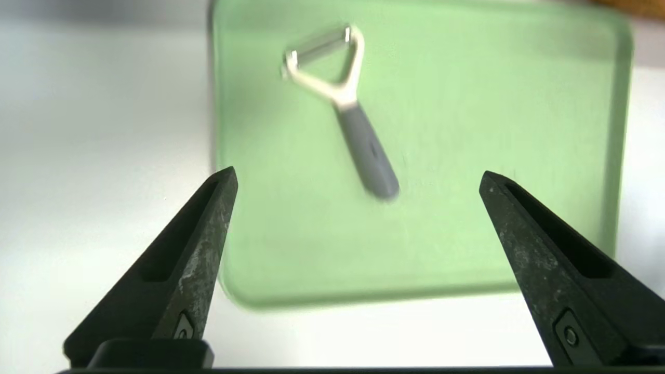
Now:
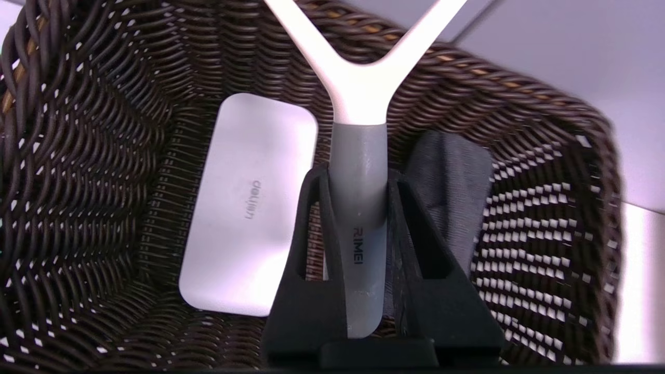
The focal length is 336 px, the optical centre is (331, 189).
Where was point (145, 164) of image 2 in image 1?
out of view
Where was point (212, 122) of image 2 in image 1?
out of view
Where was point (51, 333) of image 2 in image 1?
out of view
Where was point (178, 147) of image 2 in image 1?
out of view
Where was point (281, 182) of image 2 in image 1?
out of view
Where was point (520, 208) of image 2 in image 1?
out of view
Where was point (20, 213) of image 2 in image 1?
out of view
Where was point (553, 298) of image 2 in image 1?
out of view
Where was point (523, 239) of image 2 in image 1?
out of view
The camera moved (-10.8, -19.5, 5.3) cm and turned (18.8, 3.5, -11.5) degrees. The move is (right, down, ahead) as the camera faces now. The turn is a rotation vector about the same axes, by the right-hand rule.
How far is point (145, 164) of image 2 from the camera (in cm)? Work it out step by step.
In image 1: out of view, so can't triangulate
Estimated depth ≈ 20.9 cm
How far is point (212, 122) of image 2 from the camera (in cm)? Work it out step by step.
In image 1: out of view, so can't triangulate
Estimated depth ≈ 23.8 cm
